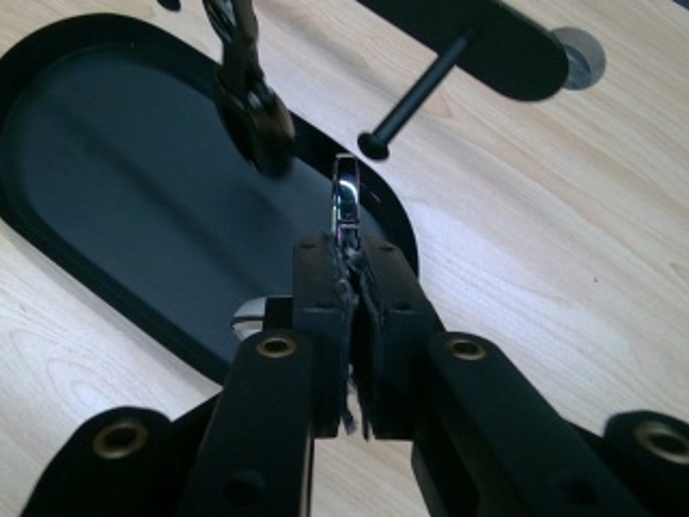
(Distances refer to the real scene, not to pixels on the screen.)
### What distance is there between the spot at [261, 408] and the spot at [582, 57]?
About 14.9 in

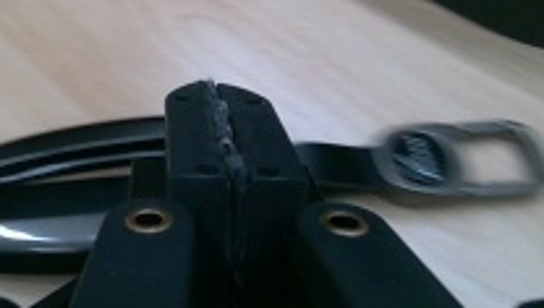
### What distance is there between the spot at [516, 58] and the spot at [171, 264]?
About 5.7 in

